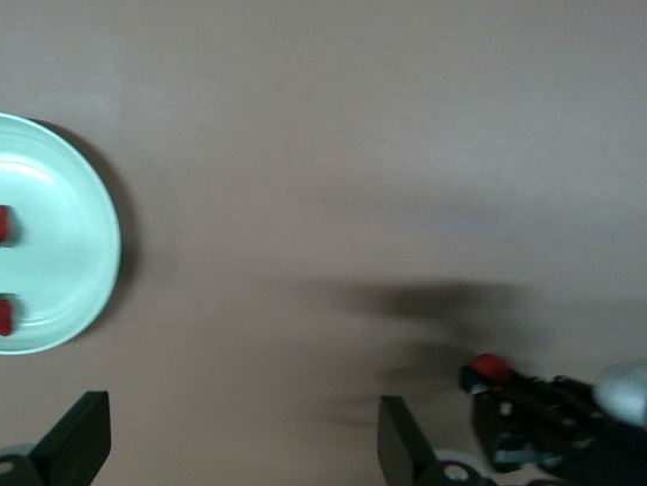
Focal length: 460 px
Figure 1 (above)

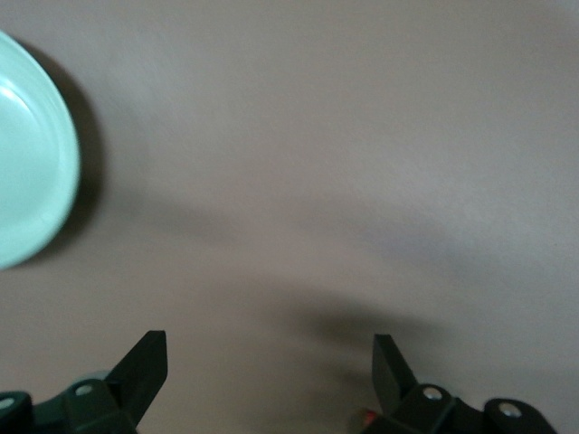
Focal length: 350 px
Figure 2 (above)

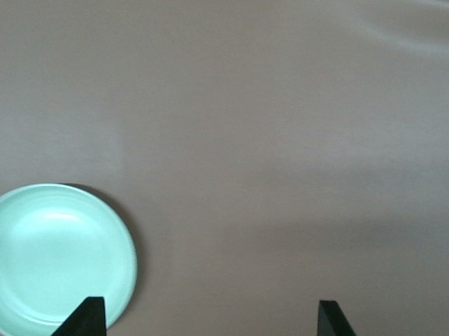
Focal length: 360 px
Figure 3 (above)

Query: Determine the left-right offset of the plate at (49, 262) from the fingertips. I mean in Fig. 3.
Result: left 8.7 inches
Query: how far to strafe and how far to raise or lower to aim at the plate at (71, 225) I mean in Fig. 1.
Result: left 6.3 inches, up 2.4 inches
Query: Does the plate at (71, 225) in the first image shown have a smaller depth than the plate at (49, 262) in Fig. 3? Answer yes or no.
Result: yes
